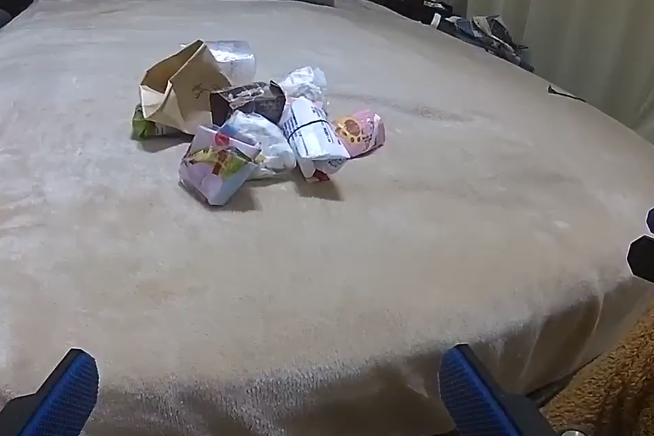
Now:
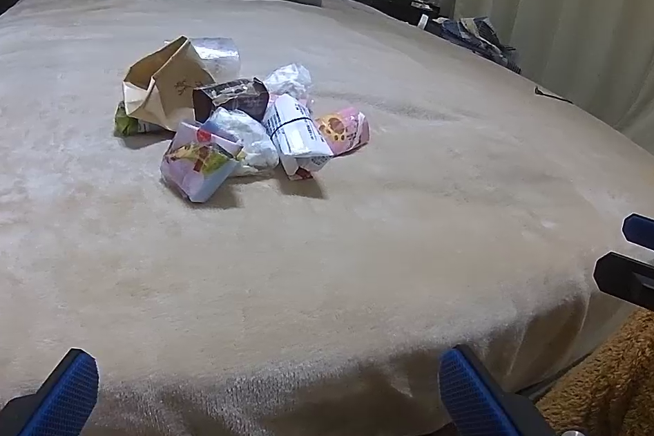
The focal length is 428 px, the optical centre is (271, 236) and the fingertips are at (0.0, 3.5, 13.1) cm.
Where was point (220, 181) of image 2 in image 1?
[239, 184]
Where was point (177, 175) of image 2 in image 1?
[196, 178]
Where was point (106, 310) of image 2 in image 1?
[126, 313]
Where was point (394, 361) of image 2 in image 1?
[411, 361]
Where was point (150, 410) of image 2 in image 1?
[171, 410]
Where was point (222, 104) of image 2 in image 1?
[239, 107]
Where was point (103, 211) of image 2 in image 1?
[122, 215]
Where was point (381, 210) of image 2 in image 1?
[396, 212]
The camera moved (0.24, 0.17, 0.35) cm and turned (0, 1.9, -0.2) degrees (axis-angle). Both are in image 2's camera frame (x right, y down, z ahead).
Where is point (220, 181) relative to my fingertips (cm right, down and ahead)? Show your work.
Match in image 1: (239, 184)
Lens distortion: small
With the camera's turn undone = (239, 184) rotated by (0, -1.9, 0.2) degrees = (225, 184)
Shift in x = 225 − 220 = 5 px, too small to triangulate
Estimated depth ≈ 27.8 cm
Right of the camera = (x − centre x) × depth ÷ focal length = (220 − 271) × 27.8 ÷ 428 = -3.3 cm
Down from the camera = (y − centre y) × depth ÷ focal length = (181 − 236) × 27.8 ÷ 428 = -3.6 cm
Offset = (right, down, depth) − fingertips = (-3.3, -3.6, 27.8) − (0.0, 3.5, 13.1) = (-3.3, -7.1, 14.7) cm
Between the fingers? no
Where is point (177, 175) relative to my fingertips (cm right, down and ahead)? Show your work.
Match in image 1: (196, 178)
Lens distortion: small
With the camera's turn undone = (196, 178) rotated by (0, -1.9, 0.2) degrees = (181, 177)
Shift in x = 181 − 177 = 4 px, too small to triangulate
Estimated depth ≈ 28.0 cm
Right of the camera ≈ -6.3 cm
Down from the camera ≈ -4.1 cm
Offset = (right, down, depth) − fingertips = (-6.3, -4.1, 28.0) − (0.0, 3.5, 13.1) = (-6.3, -7.6, 14.9) cm
Between the fingers? no
